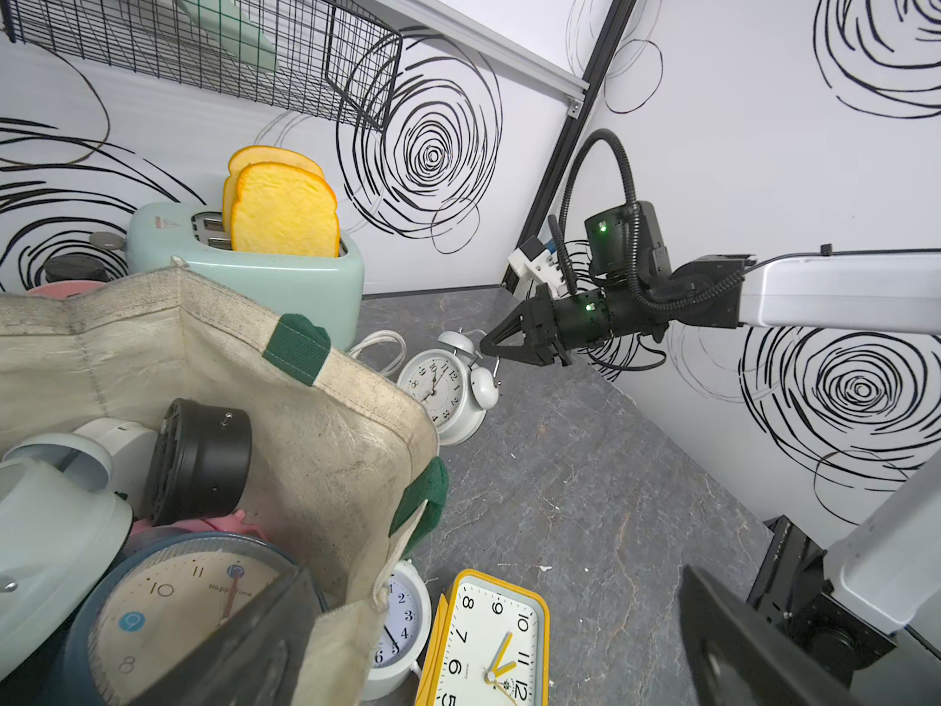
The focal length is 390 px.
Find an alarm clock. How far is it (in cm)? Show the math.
Position in the image: (443, 376)
Endpoints: (426, 350), (480, 424)
Size in the image = sqrt((480 - 426)**2 + (424 - 350)**2) = 92 px
True size ~ 10.0 cm
Depth = focal length * true size / size in the image = 390 * 10.0 / 92 = 42.4 cm
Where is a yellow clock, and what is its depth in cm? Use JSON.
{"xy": [486, 658], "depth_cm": 33.7}
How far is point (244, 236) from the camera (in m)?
0.414
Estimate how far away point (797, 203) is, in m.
0.610
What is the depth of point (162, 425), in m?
0.322
